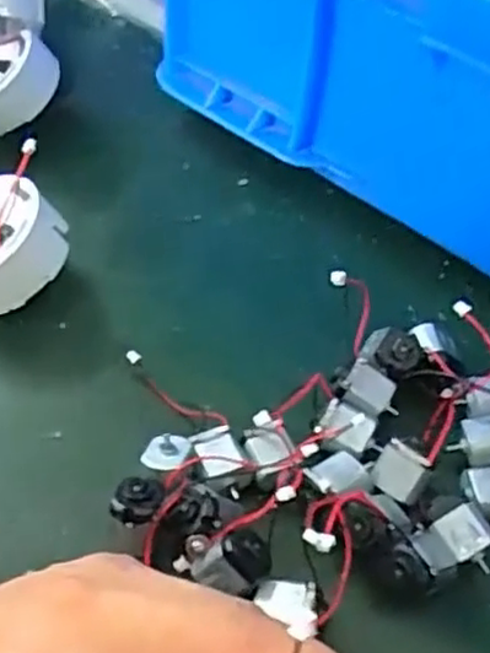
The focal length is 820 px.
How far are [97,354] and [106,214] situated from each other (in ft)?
0.273

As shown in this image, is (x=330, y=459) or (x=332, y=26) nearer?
(x=330, y=459)

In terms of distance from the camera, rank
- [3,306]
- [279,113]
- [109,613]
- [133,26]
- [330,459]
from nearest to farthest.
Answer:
[109,613], [330,459], [3,306], [279,113], [133,26]

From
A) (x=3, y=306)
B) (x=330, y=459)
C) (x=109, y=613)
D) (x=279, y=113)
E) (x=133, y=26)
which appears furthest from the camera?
(x=133, y=26)

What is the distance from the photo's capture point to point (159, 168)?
0.425 metres

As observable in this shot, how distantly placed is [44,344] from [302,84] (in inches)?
6.45

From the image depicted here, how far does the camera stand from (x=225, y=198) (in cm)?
40.5

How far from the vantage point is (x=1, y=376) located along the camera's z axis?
0.339 meters

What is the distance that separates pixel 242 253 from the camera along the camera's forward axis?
391mm

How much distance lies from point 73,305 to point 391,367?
0.458ft

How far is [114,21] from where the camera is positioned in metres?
0.482

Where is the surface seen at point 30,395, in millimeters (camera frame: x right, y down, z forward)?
(-87, 28, 333)

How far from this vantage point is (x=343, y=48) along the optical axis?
0.342 meters

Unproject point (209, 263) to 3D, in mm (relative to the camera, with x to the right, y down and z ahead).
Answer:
(-17, -30, 387)

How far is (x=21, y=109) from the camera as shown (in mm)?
412

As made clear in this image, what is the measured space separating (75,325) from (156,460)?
89mm

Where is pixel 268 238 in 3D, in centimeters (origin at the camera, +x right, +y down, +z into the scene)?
(1.1, -4.2, 39.5)

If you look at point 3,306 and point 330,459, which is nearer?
point 330,459

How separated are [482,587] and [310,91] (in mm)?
223

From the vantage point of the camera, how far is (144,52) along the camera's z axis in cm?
46.6

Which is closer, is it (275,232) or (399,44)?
(399,44)

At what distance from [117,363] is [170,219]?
92 mm

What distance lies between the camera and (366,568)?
0.928 feet
